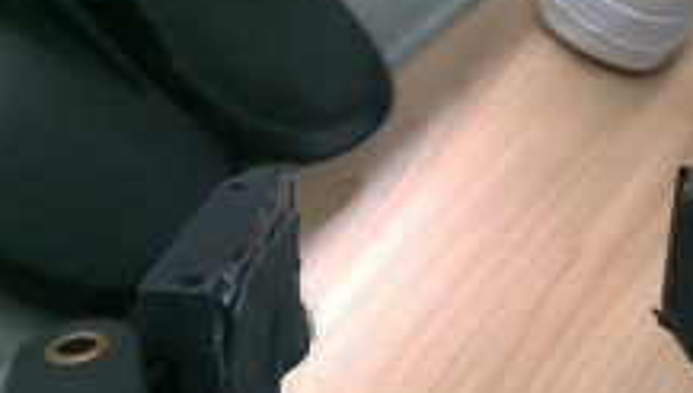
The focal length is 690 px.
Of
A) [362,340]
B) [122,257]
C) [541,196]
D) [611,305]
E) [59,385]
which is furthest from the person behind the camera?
[541,196]

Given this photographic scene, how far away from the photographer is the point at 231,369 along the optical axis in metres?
0.077

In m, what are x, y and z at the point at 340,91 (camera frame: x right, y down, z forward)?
(-0.002, -0.043, 0.287)

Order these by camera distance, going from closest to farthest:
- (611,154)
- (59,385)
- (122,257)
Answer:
(59,385) < (122,257) < (611,154)

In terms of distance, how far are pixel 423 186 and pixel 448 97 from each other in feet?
0.190

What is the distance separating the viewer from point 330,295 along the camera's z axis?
27.6cm

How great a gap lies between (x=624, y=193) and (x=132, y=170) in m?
0.225

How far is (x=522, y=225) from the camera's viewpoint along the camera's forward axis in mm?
309

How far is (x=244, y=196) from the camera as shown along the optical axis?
0.317ft

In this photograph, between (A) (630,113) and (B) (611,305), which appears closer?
(B) (611,305)

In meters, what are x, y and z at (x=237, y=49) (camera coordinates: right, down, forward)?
(-0.043, -0.060, 0.289)

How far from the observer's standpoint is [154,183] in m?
0.249

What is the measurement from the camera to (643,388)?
0.899ft

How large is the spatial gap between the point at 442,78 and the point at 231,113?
0.125m

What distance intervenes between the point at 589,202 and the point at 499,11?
0.128 metres

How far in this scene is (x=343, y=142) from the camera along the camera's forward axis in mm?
278

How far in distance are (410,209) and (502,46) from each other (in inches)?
4.85

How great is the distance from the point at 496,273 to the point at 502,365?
4.1 centimetres

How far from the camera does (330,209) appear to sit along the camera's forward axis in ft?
0.977

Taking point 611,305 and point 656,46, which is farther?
point 656,46

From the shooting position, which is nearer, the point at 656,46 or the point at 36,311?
the point at 36,311

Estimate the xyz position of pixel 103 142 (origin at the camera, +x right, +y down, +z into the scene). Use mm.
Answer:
(-85, -19, 255)

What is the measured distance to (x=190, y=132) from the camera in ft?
0.865
